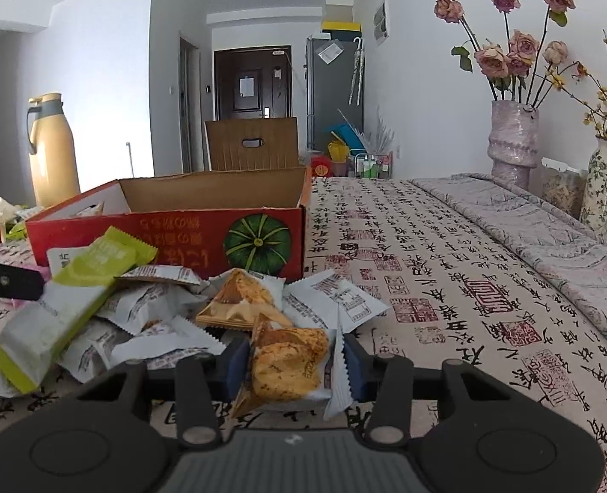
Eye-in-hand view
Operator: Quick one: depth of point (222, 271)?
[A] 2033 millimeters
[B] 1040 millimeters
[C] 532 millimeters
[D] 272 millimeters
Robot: D
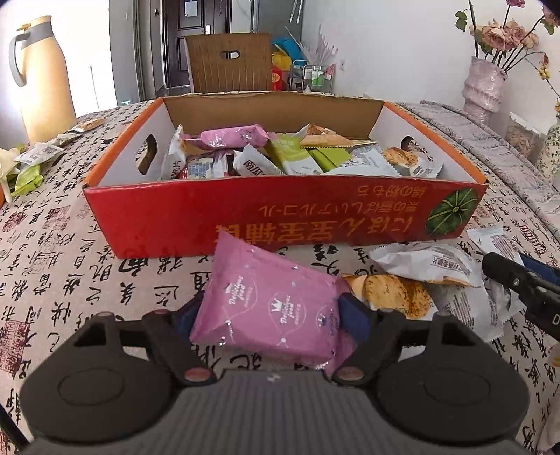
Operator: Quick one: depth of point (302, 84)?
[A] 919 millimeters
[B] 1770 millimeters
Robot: B
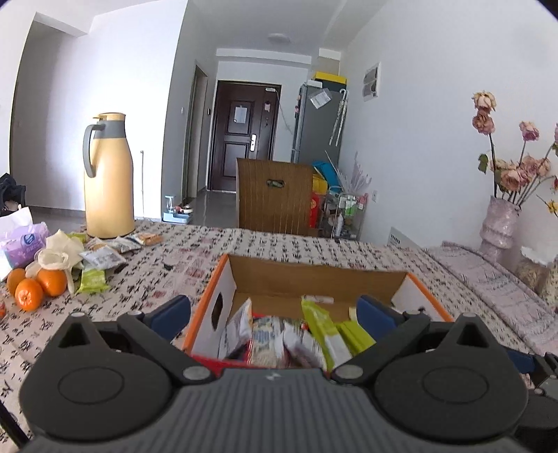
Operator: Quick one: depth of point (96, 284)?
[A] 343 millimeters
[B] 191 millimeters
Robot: A
